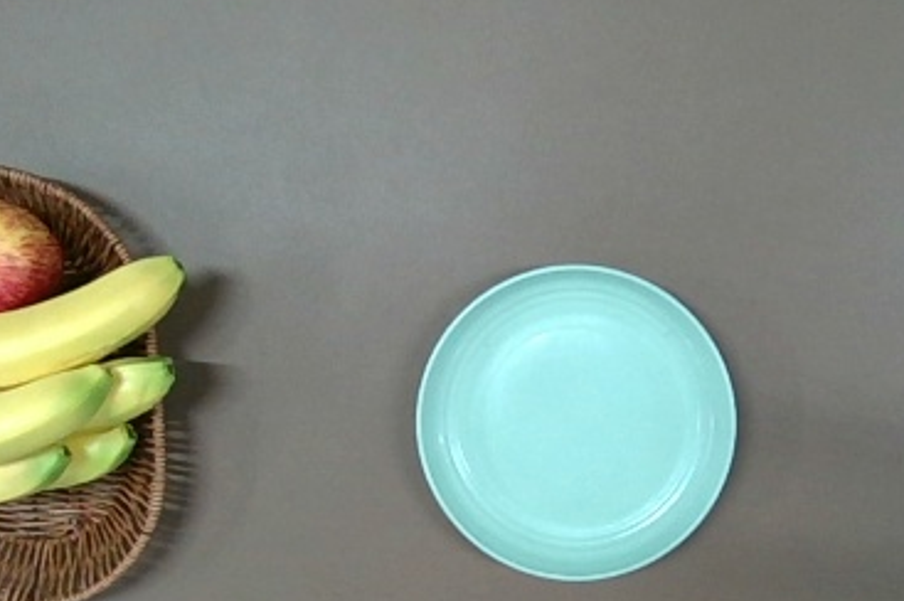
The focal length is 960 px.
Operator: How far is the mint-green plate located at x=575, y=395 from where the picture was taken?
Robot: 60.9 centimetres
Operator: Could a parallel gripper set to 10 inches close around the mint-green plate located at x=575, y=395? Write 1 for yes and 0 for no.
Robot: 1
